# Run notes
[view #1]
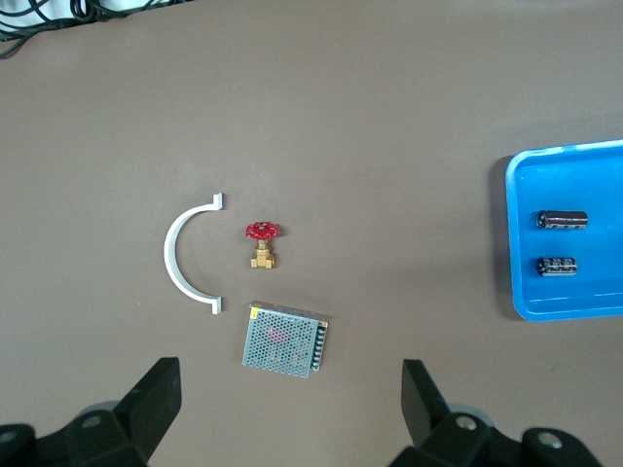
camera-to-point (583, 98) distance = 577 mm.
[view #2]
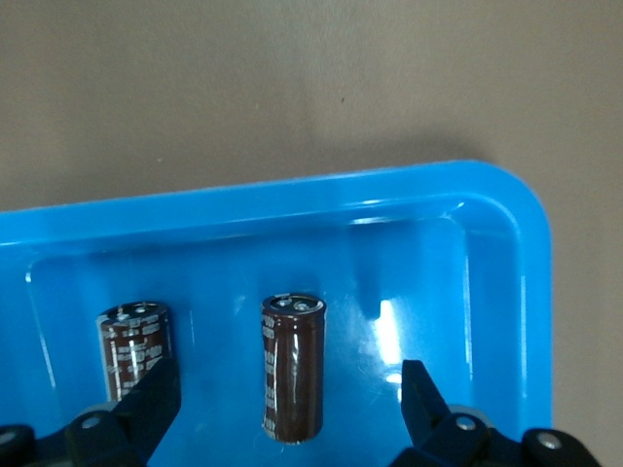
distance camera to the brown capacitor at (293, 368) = 161 mm.
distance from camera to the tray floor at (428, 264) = 183 mm.
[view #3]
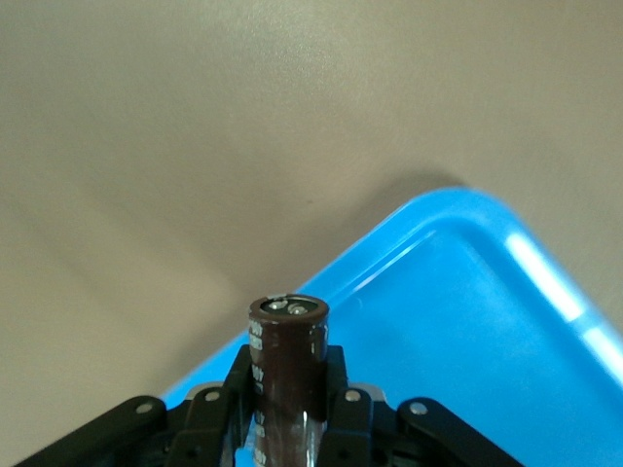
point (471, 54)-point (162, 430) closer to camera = Point (162, 430).
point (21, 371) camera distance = 285 mm.
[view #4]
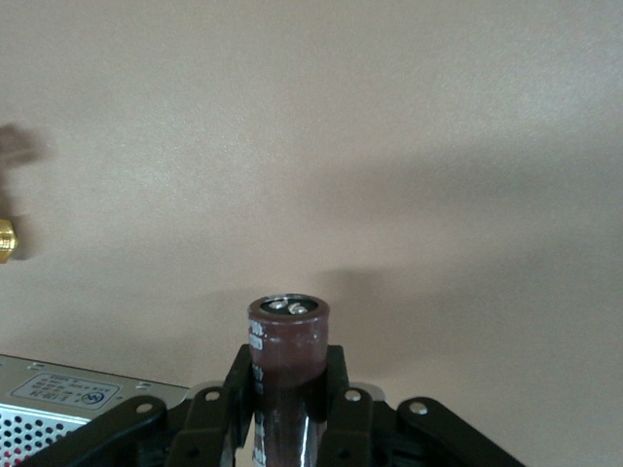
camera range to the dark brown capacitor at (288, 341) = 126 mm.
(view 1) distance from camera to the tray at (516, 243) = 571 mm.
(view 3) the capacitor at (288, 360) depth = 127 mm.
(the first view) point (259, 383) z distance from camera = 652 mm.
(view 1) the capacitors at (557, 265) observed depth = 575 mm.
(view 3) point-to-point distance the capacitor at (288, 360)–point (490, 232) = 111 mm.
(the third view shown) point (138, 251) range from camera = 248 mm.
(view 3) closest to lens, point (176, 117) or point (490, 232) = Point (490, 232).
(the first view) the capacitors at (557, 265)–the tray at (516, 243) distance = 73 mm.
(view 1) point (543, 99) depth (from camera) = 580 mm.
